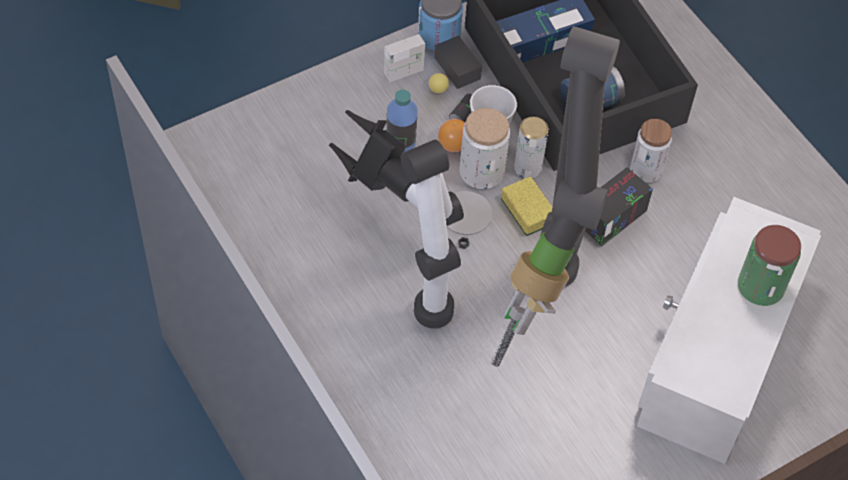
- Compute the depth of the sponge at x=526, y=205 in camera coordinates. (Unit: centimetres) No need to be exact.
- 294 cm
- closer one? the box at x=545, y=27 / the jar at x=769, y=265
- the jar
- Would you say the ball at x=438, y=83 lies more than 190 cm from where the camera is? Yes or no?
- yes
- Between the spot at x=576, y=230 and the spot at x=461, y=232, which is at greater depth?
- the spot at x=461, y=232
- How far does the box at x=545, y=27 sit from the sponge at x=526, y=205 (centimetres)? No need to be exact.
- 41 cm
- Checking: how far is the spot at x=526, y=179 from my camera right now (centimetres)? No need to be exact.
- 297 cm
